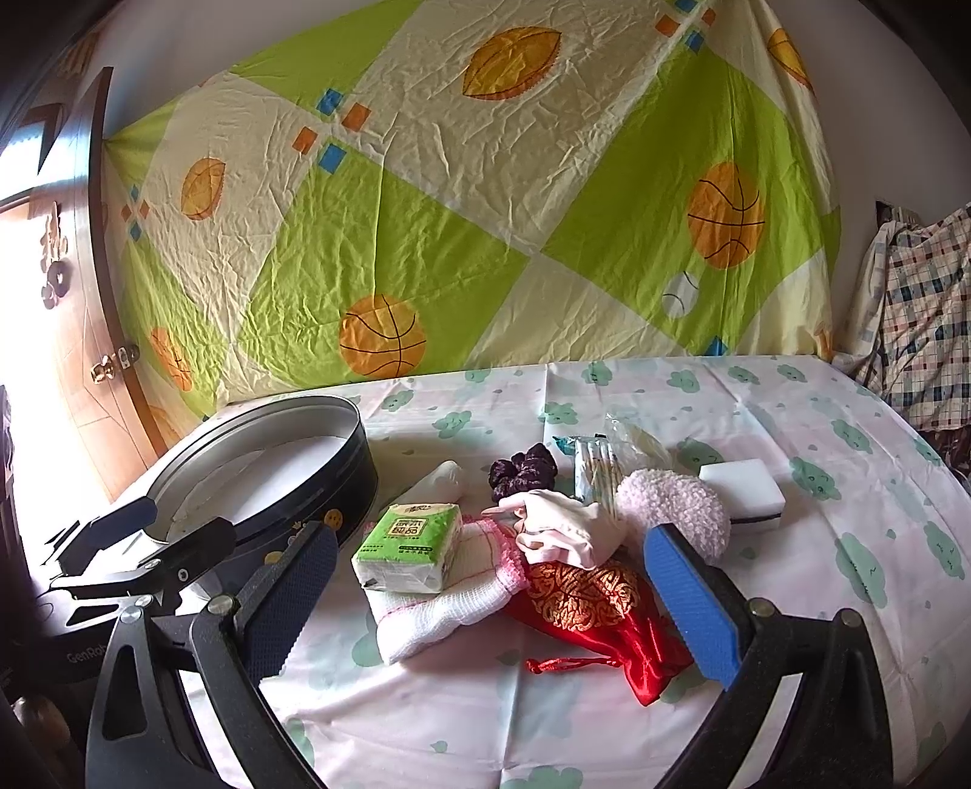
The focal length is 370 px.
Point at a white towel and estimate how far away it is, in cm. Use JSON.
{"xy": [436, 607], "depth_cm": 17.7}
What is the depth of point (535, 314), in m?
0.523
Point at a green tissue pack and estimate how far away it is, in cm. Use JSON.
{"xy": [409, 546], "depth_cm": 19.2}
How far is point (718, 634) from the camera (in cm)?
6.1
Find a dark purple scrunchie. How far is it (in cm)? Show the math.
Location: (521, 471)
Opposite edges: (488, 480), (556, 464)
Size in pixels = √((556 - 488)² + (480 - 464)²) = 70 px
Actual size ≈ 5.6 cm
Distance from the camera = focal length × actual size / size in pixels = 370 × 5.6 / 70 = 29.6 cm
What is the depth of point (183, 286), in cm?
51.9
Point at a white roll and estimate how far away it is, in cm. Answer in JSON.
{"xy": [440, 480], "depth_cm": 29.3}
